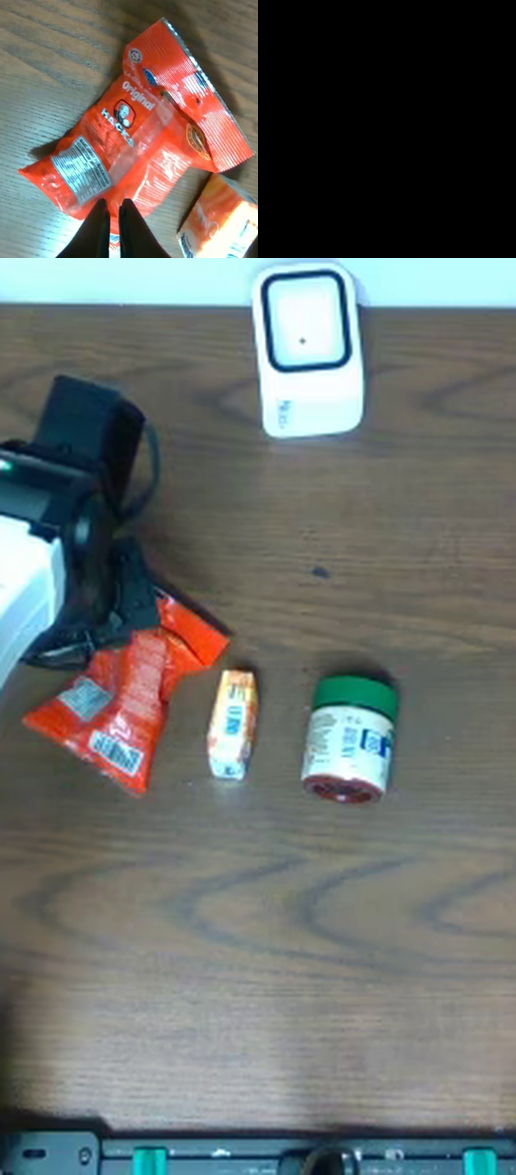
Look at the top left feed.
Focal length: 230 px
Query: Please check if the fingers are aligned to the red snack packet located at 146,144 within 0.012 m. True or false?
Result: False
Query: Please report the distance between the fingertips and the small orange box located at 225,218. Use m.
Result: 0.114 m
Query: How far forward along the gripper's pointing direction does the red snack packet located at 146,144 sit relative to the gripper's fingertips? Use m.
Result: 0.072 m
